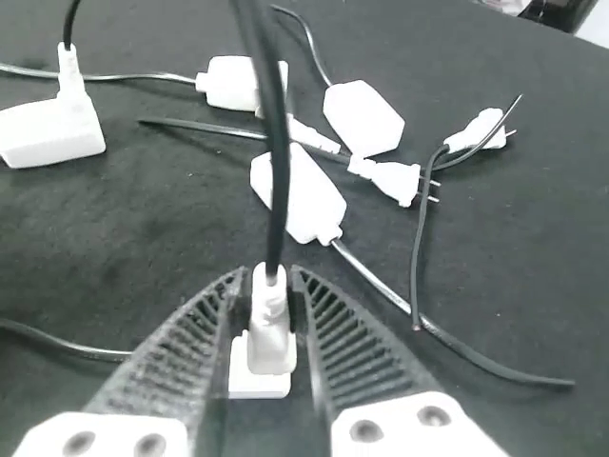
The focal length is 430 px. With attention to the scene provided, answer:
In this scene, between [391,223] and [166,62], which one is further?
[166,62]

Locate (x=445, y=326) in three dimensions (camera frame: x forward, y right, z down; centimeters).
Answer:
(20.1, 6.8, 4.8)

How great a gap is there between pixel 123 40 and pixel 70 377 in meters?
0.233

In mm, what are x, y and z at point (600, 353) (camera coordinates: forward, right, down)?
(199, 139, 61)

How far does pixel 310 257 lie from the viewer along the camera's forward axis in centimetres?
21.6

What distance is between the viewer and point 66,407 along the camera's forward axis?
16.8cm

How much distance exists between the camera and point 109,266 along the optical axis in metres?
0.204

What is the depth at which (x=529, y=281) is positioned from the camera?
0.219 metres

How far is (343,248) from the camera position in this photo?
0.703 ft

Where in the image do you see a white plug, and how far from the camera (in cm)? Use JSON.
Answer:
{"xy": [270, 324], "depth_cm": 12.3}

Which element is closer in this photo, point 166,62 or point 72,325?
point 72,325

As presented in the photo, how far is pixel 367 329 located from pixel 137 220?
156 millimetres

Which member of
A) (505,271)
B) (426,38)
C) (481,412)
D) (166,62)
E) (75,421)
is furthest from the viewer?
(426,38)

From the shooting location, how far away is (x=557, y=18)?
109.1cm

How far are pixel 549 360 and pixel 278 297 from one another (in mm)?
146

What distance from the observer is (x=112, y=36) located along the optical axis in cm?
30.8

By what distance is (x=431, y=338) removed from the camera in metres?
0.197

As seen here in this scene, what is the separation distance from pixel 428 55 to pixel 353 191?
15.0 cm
